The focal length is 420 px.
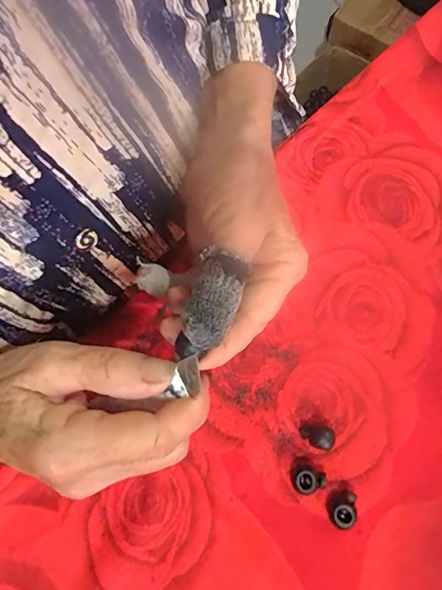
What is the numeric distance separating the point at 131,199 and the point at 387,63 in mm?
229

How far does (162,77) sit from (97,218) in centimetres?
8.0

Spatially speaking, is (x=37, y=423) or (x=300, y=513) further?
(x=300, y=513)

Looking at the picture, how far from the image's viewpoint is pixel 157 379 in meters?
0.191

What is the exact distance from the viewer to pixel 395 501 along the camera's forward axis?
0.239 metres

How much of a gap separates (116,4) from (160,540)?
0.881 ft

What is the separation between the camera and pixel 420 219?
273 mm

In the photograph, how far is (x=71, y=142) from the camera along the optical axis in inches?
7.44

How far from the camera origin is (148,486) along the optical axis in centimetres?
24.9

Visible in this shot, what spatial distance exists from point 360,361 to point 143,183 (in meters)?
0.168

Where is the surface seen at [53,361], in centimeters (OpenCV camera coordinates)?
(-7.2, 2.8, 18.8)

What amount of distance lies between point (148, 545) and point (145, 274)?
15.1 cm

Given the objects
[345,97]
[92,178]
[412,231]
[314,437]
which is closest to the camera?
[92,178]

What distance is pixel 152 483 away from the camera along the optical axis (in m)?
0.248

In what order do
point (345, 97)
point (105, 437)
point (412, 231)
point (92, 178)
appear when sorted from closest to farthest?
point (105, 437) < point (92, 178) < point (412, 231) < point (345, 97)

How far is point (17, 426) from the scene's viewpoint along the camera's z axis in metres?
0.183

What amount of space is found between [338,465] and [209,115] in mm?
220

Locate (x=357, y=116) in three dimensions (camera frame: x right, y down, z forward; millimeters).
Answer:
(100, -132, 296)

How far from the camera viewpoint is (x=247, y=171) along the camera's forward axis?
0.672 ft

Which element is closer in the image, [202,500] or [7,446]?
[7,446]

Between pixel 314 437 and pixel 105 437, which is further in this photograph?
pixel 314 437

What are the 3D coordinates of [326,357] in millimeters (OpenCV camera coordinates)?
(66, 39, 261)

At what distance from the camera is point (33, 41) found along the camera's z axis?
15.5 centimetres
